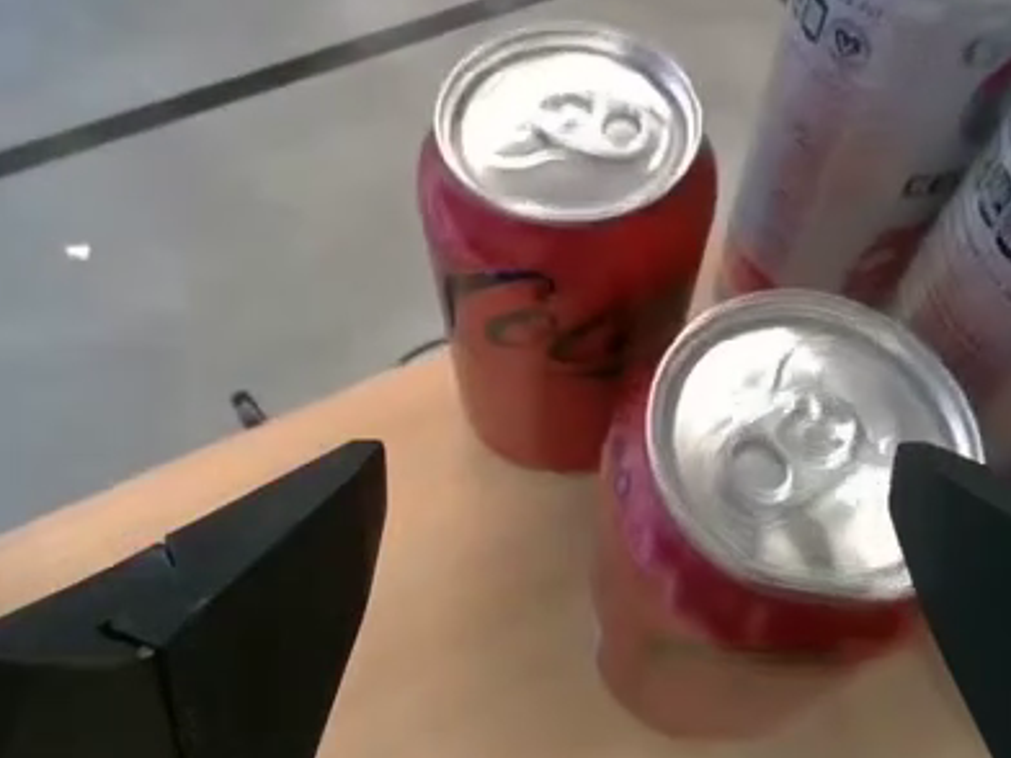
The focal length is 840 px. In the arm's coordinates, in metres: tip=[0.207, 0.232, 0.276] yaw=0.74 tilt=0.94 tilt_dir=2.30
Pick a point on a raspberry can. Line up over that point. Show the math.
Raspberry can: pixel (754, 578)
Where the gripper would land: (638, 537)
Offset right in the picture ~ 0.015 m
Offset up in the picture ~ -0.009 m
Picture right, in the arm's axes = (cos(yaw), sin(yaw)) = (cos(0.74), sin(0.74)) = (0.738, 0.674)
Picture up, in the arm's axes = (-sin(yaw), cos(yaw)) = (-0.674, 0.738)
Move = offset right * picture right + offset up * picture up = 0.015 * (0.738, 0.674) + (-0.009) * (-0.674, 0.738) = (0.017, 0.003) m
Target = tip + move = (0.207, 0.232) + (0.017, 0.003) = (0.224, 0.235) m
Distance to move = sqrt(0.017**2 + 0.003**2) = 0.017 m
Lined up before moving (within 0.02 m)? 0.017 < 0.02, so yes
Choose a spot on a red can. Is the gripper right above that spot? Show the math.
Red can: pixel (563, 161)
Where the gripper would land: (638, 537)
Offset right in the picture ~ -0.013 m
Offset up in the picture ~ 0.074 m
Picture right, in the arm's axes = (cos(yaw), sin(yaw)) = (cos(0.74), sin(0.74)) = (0.738, 0.674)
Picture up, in the arm's axes = (-sin(yaw), cos(yaw)) = (-0.674, 0.738)
Move = offset right * picture right + offset up * picture up = -0.013 * (0.738, 0.674) + 0.074 * (-0.674, 0.738) = (-0.059, 0.046) m
Target = tip + move = (0.207, 0.232) + (-0.059, 0.046) = (0.148, 0.278) m
Distance to move = sqrt((-0.059)**2 + 0.046**2) = 0.075 m
Lined up (within 0.02 m)? 0.075 >= 0.02, so no
